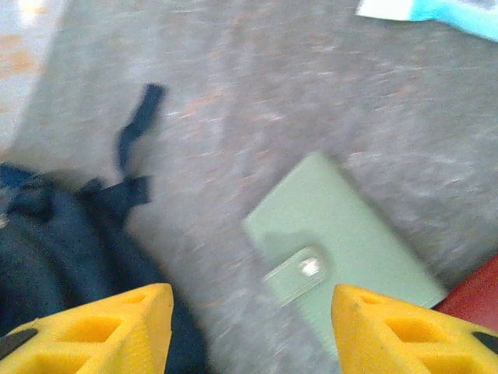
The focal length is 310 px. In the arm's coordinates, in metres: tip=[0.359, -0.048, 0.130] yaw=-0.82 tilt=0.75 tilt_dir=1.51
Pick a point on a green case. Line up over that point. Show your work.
Green case: pixel (320, 237)
Spot straight below the gripper: (351, 251)
Offset right in the image ≈ -0.019 m
Offset up in the image ≈ 0.008 m
Image right, in the arm's axes = (cos(yaw), sin(yaw)) = (cos(-0.82), sin(-0.82)) = (0.682, -0.731)
Image up, in the arm's axes = (-sin(yaw), cos(yaw)) = (0.731, 0.682)
Move = offset right × image right + offset up × image up = -0.019 × (0.682, -0.731) + 0.008 × (0.731, 0.682) = (-0.007, 0.019) m
Goal = tip + move = (0.359, -0.048) + (-0.007, 0.019) = (0.352, -0.029) m
Length of the move = √((-0.007)² + 0.019²) = 0.02025 m
Lined up before the move (within 0.02 m)? 0.02025 ≥ 0.02, so no
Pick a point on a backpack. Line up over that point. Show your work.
Backpack: pixel (70, 255)
Spot straight below the gripper: (351, 251)
Offset right in the image ≈ -0.199 m
Offset up in the image ≈ -0.010 m
Image right, in the arm's axes = (cos(yaw), sin(yaw)) = (cos(-0.82), sin(-0.82)) = (0.682, -0.731)
Image up, in the arm's axes = (-sin(yaw), cos(yaw)) = (0.731, 0.682)
Move = offset right × image right + offset up × image up = -0.199 × (0.682, -0.731) + (-0.010) × (0.731, 0.682) = (-0.143, 0.139) m
Goal = tip + move = (0.359, -0.048) + (-0.143, 0.139) = (0.216, 0.091) m
Length of the move = √((-0.143)² + 0.139²) = 0.199 m
Lined up before the move (within 0.02 m)? 0.199 ≥ 0.02, so no
